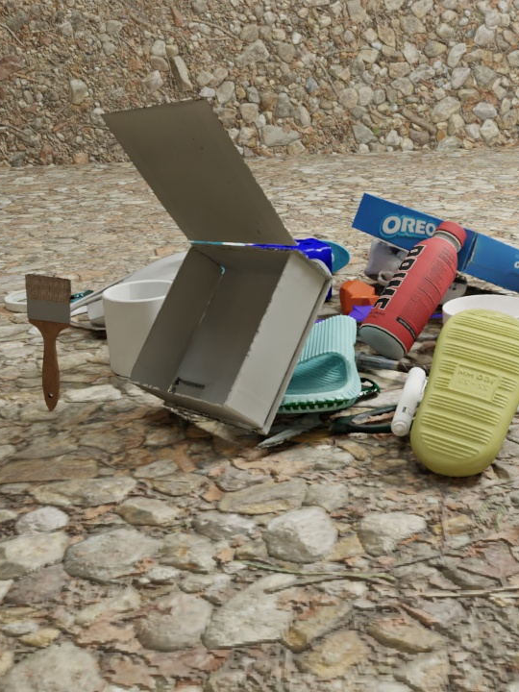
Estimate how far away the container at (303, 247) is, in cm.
124.4
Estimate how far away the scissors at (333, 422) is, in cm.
82.7
